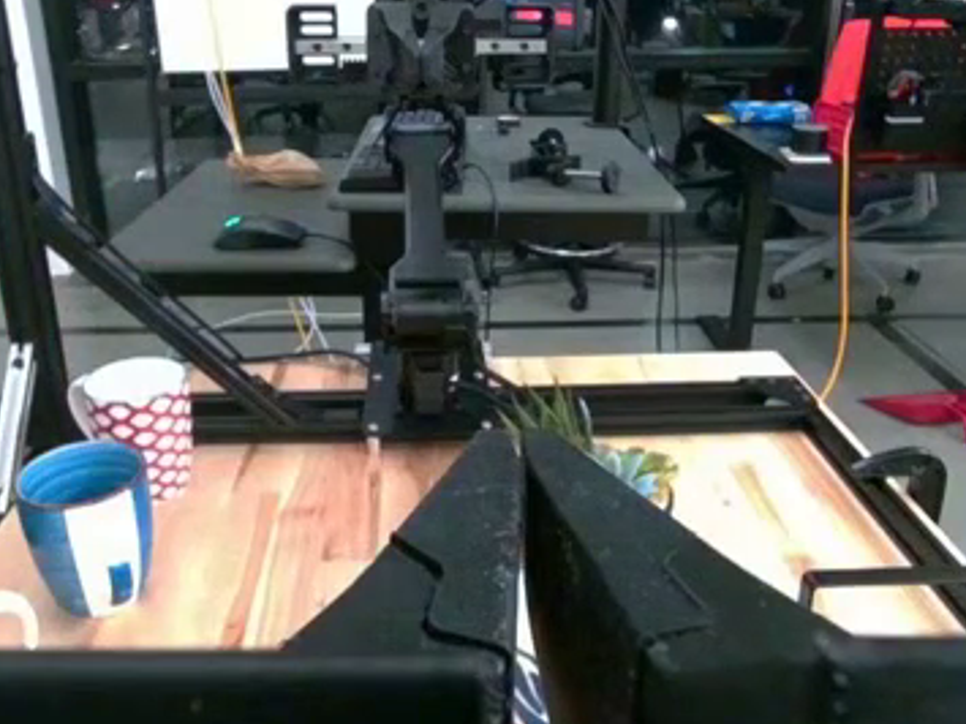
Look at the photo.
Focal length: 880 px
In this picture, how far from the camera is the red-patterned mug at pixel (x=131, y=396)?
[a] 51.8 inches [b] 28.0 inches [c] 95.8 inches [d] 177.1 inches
[b]
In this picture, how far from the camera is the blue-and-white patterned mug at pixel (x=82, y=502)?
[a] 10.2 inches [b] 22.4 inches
[b]
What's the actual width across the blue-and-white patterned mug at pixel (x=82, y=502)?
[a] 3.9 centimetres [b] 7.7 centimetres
[b]
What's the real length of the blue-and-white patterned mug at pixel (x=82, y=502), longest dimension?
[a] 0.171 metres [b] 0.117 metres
[b]
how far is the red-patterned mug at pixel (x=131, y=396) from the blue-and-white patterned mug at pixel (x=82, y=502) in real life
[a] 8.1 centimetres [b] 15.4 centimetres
[b]
